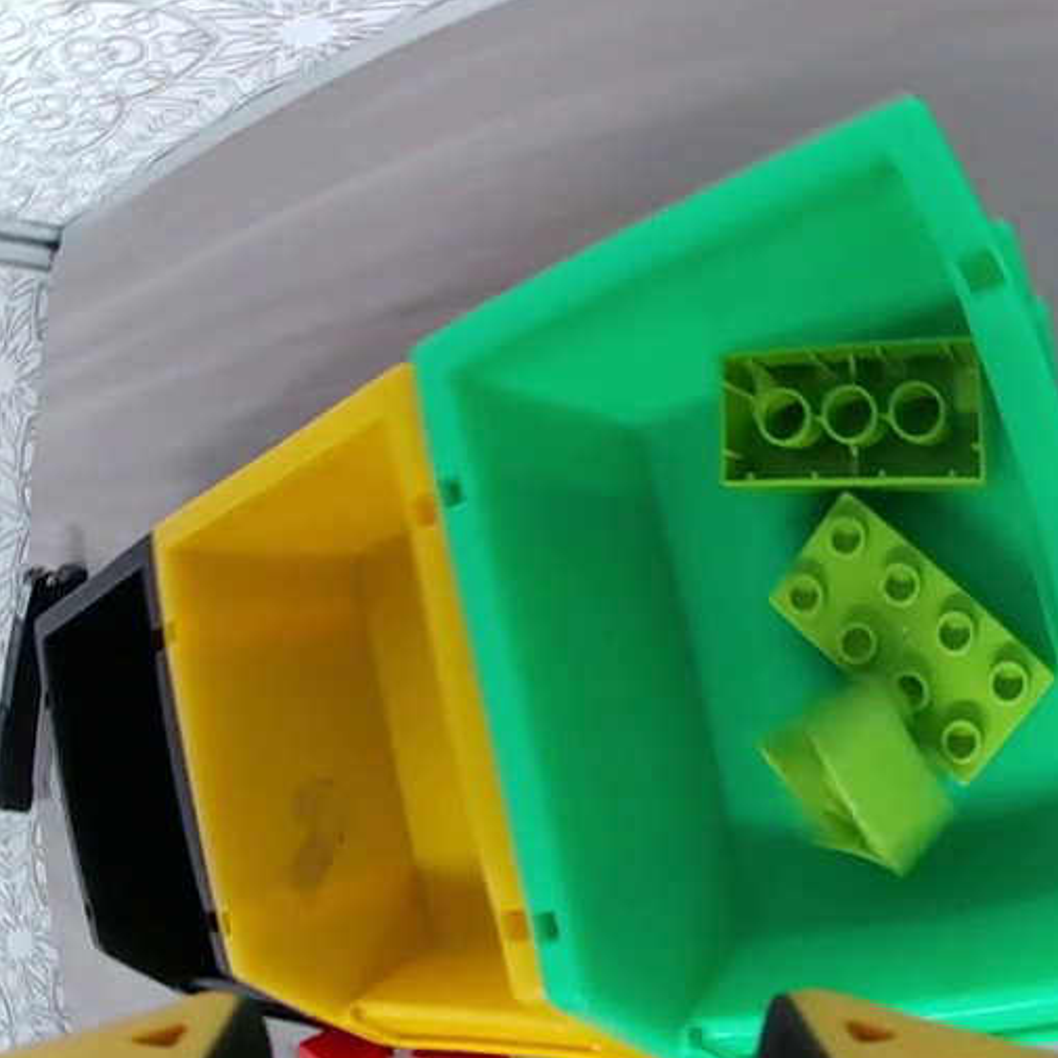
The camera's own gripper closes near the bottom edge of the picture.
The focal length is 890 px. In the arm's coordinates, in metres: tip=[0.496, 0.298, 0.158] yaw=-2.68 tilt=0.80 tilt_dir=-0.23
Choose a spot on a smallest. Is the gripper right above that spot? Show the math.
Smallest: at (860, 782)
Where the gripper would land: (861, 832)
Offset right in the image ≈ 0.004 m
Offset up in the image ≈ 0.015 m
Image right, in the arm's axes = (cos(yaw), sin(yaw)) = (cos(-2.68), sin(-2.68)) = (-0.895, -0.445)
Image up, in the arm's axes = (-sin(yaw), cos(yaw)) = (0.445, -0.895)
Move = offset right × image right + offset up × image up = 0.004 × (-0.895, -0.445) + 0.015 × (0.445, -0.895) = (0.003, -0.015) m
Goal = tip + move = (0.496, 0.298) + (0.003, -0.015) = (0.499, 0.283) m
Distance to move = √(0.003² + (-0.015)²) = 0.015 m
Lined up (within 0.02 m)? 0.015 < 0.02, so yes
